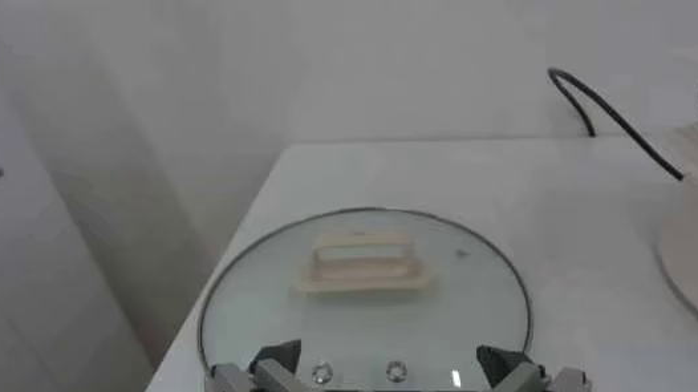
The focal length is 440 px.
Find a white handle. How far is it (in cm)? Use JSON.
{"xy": [365, 262], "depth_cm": 36.2}
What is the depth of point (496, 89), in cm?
60.4
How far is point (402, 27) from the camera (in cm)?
56.5
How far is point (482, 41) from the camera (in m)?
0.57
